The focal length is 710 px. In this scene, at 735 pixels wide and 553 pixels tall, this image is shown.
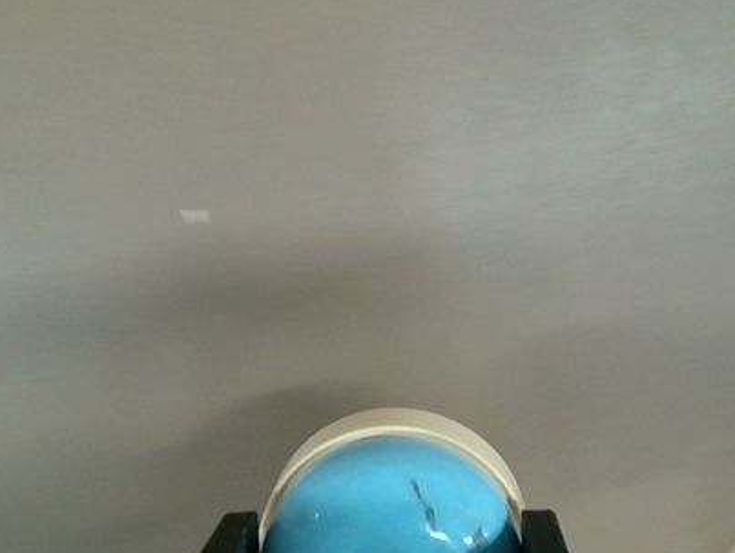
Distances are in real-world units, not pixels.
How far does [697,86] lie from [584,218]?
0.062m

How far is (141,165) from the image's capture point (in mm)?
266

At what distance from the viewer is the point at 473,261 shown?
10.19 inches

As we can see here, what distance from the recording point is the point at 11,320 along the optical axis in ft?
0.903

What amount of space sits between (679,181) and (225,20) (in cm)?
17.4

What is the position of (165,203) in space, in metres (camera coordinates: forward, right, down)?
(0.266, -0.073, -0.027)

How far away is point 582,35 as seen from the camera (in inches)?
9.76

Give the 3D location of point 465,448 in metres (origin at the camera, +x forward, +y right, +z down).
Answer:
(0.151, 0.021, 0.037)

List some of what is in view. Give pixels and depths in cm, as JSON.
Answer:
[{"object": "round light-blue bell", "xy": [393, 550], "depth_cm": 13.4}]

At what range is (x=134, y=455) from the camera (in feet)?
0.907

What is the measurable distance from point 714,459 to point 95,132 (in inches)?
10.28

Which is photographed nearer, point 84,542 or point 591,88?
point 591,88

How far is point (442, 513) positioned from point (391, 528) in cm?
1.0

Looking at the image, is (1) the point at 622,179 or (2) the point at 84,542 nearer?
(1) the point at 622,179

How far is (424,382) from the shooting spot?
0.265 m

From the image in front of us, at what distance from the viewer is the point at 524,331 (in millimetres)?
260

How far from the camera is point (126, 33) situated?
0.859 feet

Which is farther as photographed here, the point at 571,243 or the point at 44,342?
the point at 44,342
